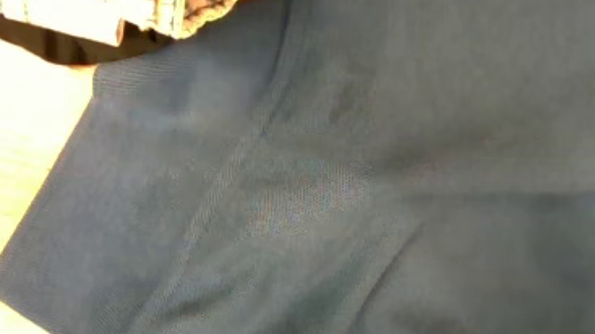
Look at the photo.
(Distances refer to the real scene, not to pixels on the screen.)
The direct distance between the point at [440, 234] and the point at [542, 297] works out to 70 mm.
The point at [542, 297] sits 258 mm from the camera.
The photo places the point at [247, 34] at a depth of 233 mm.
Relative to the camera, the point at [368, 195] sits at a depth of 244 mm.
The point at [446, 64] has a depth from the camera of 241 mm.
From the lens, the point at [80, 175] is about 234 mm away.
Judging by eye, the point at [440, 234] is 249 mm from the camera.
